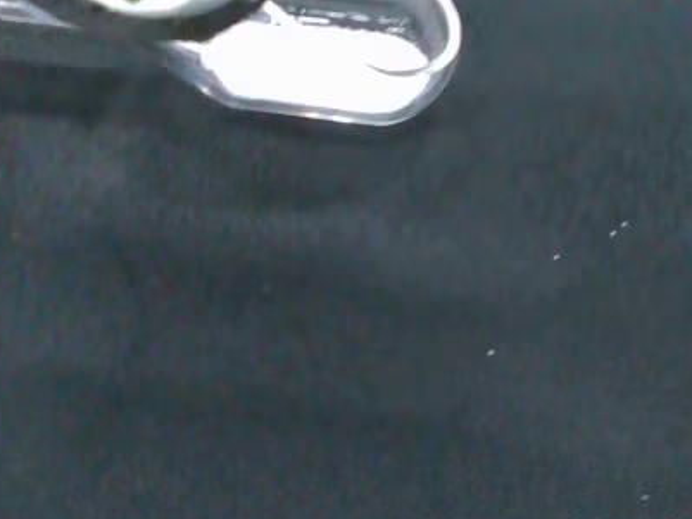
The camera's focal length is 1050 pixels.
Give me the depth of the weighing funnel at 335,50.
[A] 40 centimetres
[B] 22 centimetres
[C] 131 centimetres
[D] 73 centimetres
[B] 22 centimetres
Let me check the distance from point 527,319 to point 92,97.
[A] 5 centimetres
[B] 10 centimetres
[B] 10 centimetres
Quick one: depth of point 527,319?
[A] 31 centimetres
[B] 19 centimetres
[B] 19 centimetres
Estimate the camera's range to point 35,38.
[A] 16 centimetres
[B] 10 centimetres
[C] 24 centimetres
[C] 24 centimetres
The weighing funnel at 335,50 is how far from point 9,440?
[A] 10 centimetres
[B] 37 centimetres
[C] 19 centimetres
[A] 10 centimetres
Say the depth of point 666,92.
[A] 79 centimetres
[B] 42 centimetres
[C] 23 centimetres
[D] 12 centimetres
[C] 23 centimetres
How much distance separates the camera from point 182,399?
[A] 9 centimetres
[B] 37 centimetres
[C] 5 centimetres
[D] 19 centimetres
[D] 19 centimetres
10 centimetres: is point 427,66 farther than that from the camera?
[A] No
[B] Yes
[B] Yes
